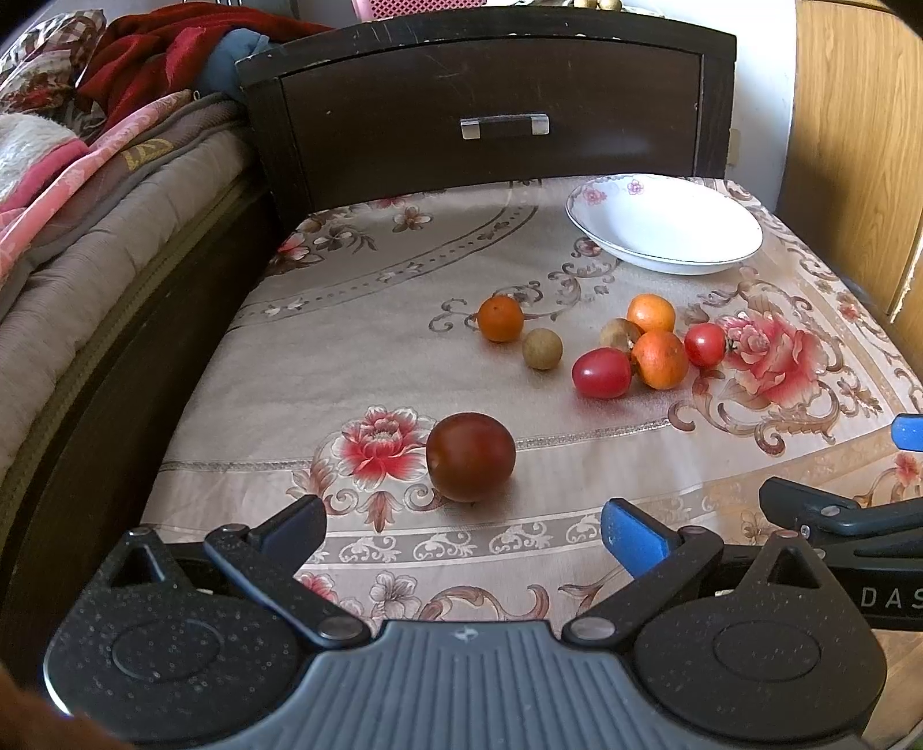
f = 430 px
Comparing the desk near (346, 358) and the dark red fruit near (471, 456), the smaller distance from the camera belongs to the dark red fruit.
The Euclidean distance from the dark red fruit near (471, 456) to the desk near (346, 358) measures 5.6 in.
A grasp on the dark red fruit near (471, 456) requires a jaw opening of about 1.6 in.
